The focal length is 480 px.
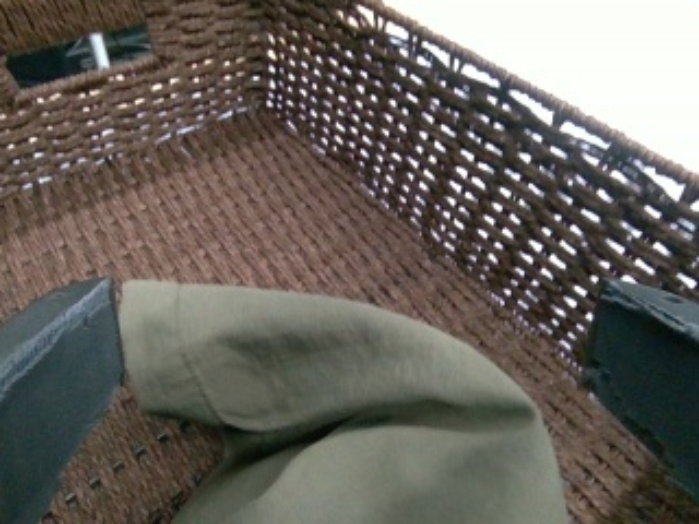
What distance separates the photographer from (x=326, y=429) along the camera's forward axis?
0.144 meters

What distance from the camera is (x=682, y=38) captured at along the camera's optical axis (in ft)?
1.820

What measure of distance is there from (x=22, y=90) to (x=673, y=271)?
323mm

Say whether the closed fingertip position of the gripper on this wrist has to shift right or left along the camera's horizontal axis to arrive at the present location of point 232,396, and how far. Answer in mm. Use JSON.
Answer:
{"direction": "left", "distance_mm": 36}

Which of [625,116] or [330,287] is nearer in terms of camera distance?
[330,287]

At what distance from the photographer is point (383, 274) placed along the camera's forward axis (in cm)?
27.5

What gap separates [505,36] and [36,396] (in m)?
0.563

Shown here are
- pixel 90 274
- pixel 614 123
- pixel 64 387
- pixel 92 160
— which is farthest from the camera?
pixel 614 123

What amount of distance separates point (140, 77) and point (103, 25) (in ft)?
0.127

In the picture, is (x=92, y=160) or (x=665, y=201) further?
(x=92, y=160)

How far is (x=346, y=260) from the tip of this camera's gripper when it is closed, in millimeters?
164

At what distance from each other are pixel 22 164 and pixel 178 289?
19.9 centimetres

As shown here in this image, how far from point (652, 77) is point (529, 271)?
0.372m

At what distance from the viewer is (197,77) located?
0.312 meters

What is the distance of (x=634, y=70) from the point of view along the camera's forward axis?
0.494 meters

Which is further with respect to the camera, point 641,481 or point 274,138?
point 274,138

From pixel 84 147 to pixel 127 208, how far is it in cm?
5.1

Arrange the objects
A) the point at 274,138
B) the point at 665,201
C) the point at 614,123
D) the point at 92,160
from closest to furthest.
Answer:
the point at 665,201, the point at 92,160, the point at 274,138, the point at 614,123

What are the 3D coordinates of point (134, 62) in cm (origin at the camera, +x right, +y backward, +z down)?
(-13.1, -27.8, -12.2)

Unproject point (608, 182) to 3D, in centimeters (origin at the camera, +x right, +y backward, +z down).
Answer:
(10.1, -19.5, -3.1)

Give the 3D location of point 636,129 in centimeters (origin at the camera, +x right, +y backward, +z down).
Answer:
(24.4, -42.5, -11.3)

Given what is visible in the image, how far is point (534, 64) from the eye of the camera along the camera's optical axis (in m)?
0.481

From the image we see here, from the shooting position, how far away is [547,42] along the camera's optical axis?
51.5cm

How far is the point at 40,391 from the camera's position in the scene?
61 mm

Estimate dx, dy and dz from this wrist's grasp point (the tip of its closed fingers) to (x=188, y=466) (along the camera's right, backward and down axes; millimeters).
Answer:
(-70, -88, 82)

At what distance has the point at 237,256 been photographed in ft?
0.889

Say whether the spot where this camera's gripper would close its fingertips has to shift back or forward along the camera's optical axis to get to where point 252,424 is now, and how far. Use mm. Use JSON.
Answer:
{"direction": "forward", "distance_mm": 32}
